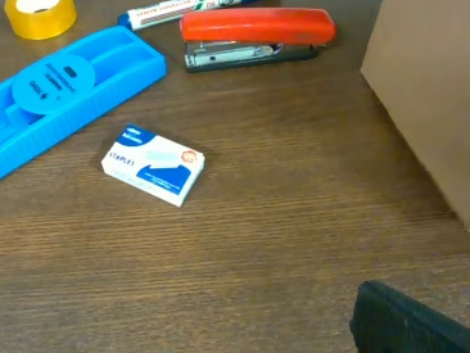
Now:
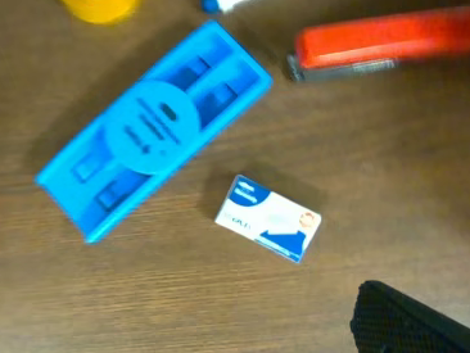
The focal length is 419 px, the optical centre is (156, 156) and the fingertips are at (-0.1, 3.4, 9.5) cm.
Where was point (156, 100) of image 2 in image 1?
[62, 65]
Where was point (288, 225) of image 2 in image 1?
[170, 160]
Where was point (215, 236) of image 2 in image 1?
[104, 187]
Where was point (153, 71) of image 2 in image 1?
[64, 49]
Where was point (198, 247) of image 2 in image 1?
[85, 196]
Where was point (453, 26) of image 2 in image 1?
[309, 16]
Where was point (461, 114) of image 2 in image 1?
[340, 95]
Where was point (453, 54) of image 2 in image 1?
[312, 37]
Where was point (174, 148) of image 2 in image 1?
[69, 95]
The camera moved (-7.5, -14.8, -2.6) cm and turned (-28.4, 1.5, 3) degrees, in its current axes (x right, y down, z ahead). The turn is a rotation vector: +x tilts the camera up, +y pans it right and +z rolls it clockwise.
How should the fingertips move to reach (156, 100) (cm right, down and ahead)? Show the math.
In image 1: (62, 65)
Lens distortion: small
Without the rotation = (62, 65) rotated by (28.4, -1.5, -3) degrees = (9, -198)
Parallax in y = -198 − 100 = -298 px
Pixels from centre = -198 − 156 = -354 px
Depth = (focal length × move down − pixels from centre × move ahead) / parallax = (419 × (-14.8) − (-354) × (-2.6)) / (-298) = (-6201.2 − 920.4) / (-298) = -7121.6 / (-298) = 23.9 cm
Right of the camera = (x − centre x) × depth / focal length = (156 − 156) × 23.9 / 419 = 0.0 cm
Down from the camera = (y − centre y) × depth / focal length = (100 − 156) × 23.9 / 419 = -3.2 cm
From the fingertips = (right, down, depth) − fingertips = (0.0, -3.2, 23.9) − (-0.1, 3.4, 9.5) = (0.1, -6.6, 14.4) cm
Would the fingertips close on that exact spot? no
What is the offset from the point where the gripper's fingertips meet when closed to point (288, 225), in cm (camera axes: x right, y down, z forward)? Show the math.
In image 1: (170, 160)
Lens distortion: small
Without the rotation = (170, 160) rotated by (28.4, -1.5, -3) degrees = (154, -66)
Parallax in y = -66 − 225 = -291 px
Pixels from centre = -66 − 156 = -222 px
Depth = (focal length × move down − pixels from centre × move ahead) / parallax = (419 × (-14.8) − (-222) × (-2.6)) / (-291) = (-6201.2 − 577.2) / (-291) = -6778.4 / (-291) = 23.3 cm
Right of the camera = (x − centre x) × depth / focal length = (288 − 156) × 23.3 / 419 = 7.3 cm
Down from the camera = (y − centre y) × depth / focal length = (225 − 156) × 23.3 / 419 = 3.8 cm
From the fingertips = (right, down, depth) − fingertips = (7.3, 3.8, 23.3) − (-0.1, 3.4, 9.5) = (7.4, 0.4, 13.8) cm
Would the fingertips close on that exact spot? no
